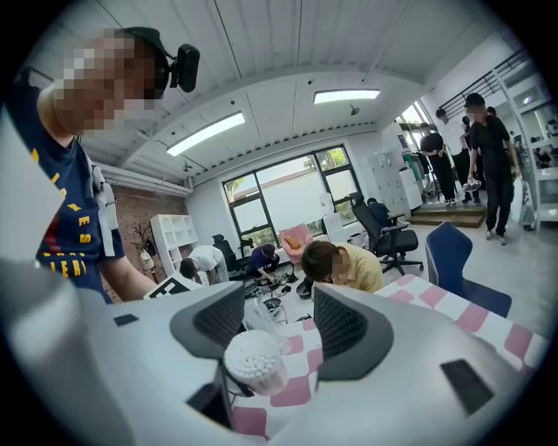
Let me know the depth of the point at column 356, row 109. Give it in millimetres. 1722 mm
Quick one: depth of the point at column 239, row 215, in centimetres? 353.6 cm
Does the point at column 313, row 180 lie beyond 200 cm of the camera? yes
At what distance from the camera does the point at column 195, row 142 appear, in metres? 1.550 m
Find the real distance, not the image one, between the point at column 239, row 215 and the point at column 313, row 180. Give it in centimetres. 222.3 cm
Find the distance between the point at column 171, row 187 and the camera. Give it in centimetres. 237.3 cm
